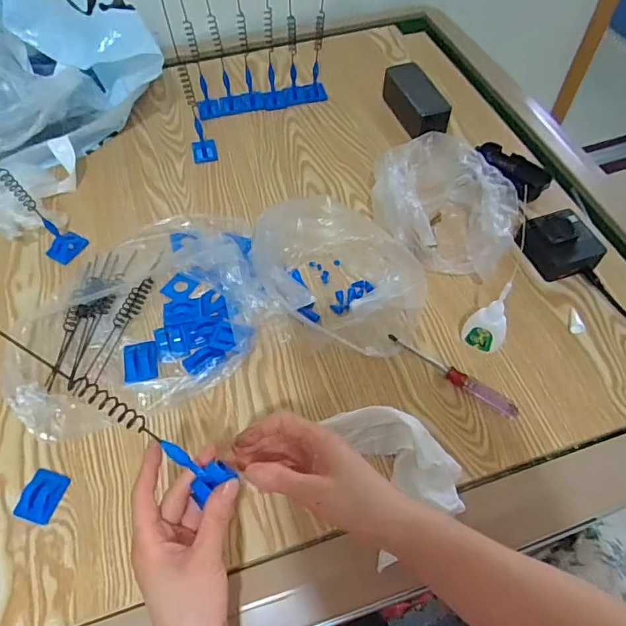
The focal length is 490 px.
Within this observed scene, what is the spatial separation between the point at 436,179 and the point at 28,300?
0.529 metres

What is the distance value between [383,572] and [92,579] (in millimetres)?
253

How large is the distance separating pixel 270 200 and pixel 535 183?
14.25 inches

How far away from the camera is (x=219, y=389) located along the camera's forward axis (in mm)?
521

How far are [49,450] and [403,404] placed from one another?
1.166ft

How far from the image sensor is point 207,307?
1.882 ft

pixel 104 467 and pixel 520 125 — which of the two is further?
pixel 520 125

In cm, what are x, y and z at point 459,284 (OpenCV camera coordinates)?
(17.7, -3.5, 59.5)

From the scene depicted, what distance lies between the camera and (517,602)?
0.347m

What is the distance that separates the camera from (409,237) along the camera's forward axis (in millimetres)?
579

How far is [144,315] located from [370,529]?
35.5 centimetres

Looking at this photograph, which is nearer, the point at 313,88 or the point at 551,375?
the point at 551,375

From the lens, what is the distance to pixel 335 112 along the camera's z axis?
784 millimetres

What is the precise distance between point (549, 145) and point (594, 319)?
12.99 inches

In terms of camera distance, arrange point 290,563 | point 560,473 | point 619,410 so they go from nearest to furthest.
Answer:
1. point 290,563
2. point 619,410
3. point 560,473

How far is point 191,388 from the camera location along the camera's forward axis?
516 mm

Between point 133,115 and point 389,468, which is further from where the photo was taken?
point 133,115

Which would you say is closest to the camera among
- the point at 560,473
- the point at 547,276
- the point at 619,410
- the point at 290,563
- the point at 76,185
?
the point at 290,563

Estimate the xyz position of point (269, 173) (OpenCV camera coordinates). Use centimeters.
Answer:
(-6.2, -20.1, 71.0)

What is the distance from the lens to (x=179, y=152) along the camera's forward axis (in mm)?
735

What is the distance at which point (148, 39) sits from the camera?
2.386ft

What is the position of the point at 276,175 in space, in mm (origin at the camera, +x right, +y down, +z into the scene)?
(-53, -196, 707)

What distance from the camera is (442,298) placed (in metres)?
0.580
